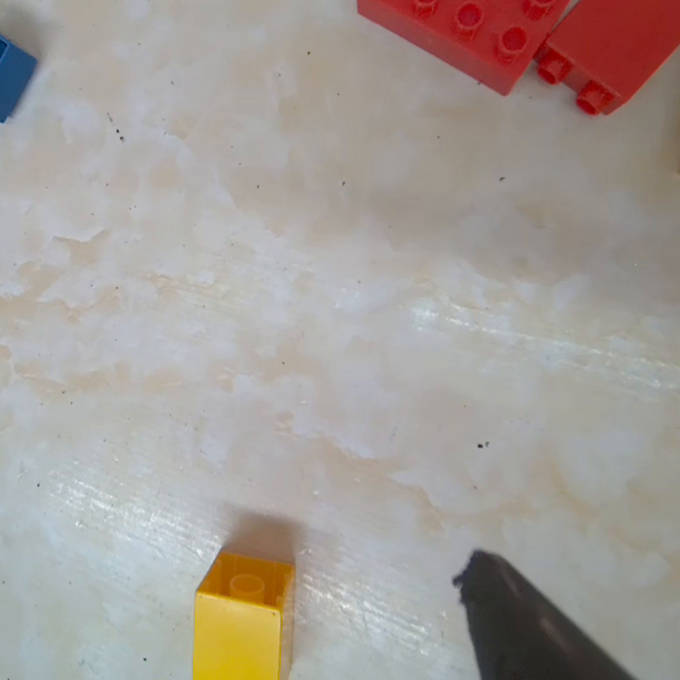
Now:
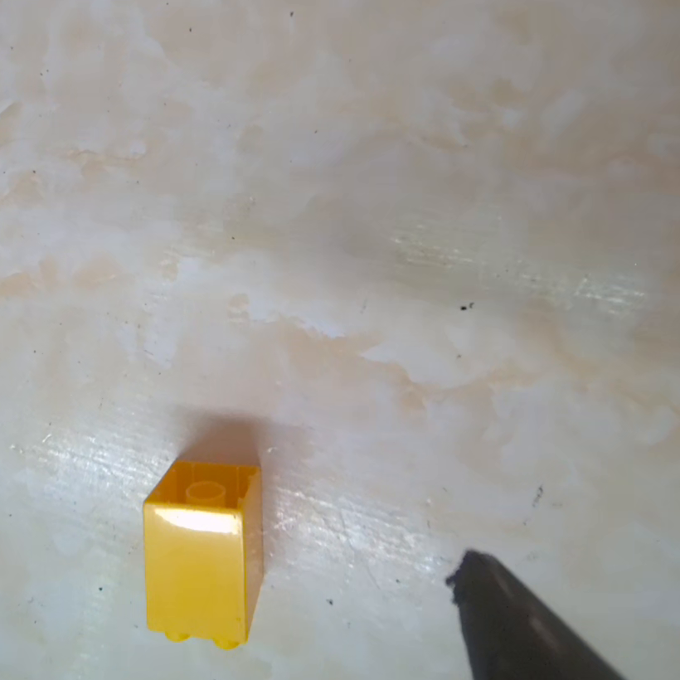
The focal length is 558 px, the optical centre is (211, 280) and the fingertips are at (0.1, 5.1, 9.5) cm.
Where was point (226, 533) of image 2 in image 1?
[264, 625]
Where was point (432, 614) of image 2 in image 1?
out of view
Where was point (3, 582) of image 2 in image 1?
[58, 643]
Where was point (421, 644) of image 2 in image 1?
out of view
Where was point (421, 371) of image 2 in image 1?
[441, 496]
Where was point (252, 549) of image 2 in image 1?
[285, 641]
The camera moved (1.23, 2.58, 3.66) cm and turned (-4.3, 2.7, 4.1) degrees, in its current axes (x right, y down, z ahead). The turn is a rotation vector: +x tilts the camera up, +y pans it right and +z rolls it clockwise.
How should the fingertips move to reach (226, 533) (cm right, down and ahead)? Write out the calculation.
Match in image 1: (264, 625)
Lens distortion: small, but non-square pixels can throw off triangulation
Estimated depth ≈ 16.5 cm
Right of the camera ≈ 0.4 cm
Down from the camera ≈ 7.0 cm
From the fingertips = (right, down, depth) - fingertips = (0.4, 7.0, 16.5) - (0.1, 5.1, 9.5) = (0.3, 1.9, 7.0) cm
Between the fingers? no
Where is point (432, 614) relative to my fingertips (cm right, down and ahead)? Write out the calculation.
Match in image 1: out of view, so can't triangulate
Estimated depth ≈ 18.4 cm
Right of the camera ≈ 7.3 cm
Down from the camera ≈ 10.3 cm
From the fingertips = (right, down, depth) - fingertips = (7.3, 10.3, 18.4) - (0.1, 5.1, 9.5) = (7.2, 5.2, 8.9) cm
Between the fingers? no
